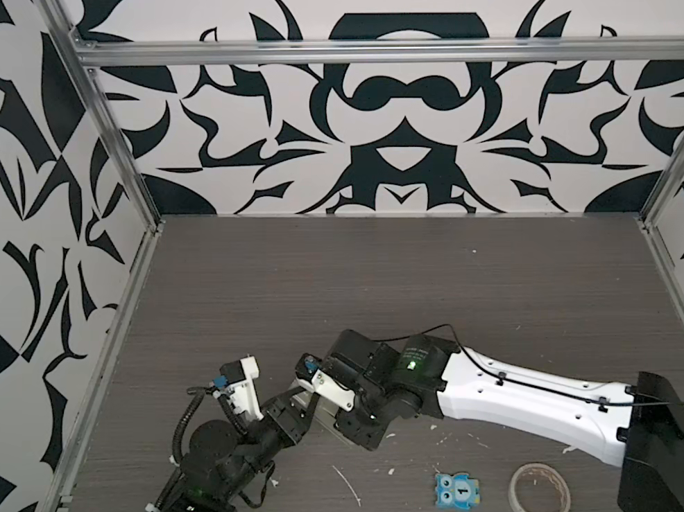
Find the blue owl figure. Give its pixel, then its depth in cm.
(461, 490), 82.8 cm
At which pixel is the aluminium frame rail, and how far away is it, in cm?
(246, 47), 95.1 cm
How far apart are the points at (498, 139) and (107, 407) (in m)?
0.924
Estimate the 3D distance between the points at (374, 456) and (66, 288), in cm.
63.0
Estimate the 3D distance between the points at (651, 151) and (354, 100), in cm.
66.1
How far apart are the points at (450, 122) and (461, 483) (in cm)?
69.4
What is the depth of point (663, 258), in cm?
122.2
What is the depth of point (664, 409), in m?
0.471
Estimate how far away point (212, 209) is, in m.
1.256
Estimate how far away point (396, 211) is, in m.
1.267
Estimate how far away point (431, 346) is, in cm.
57.3
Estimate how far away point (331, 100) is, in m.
1.048
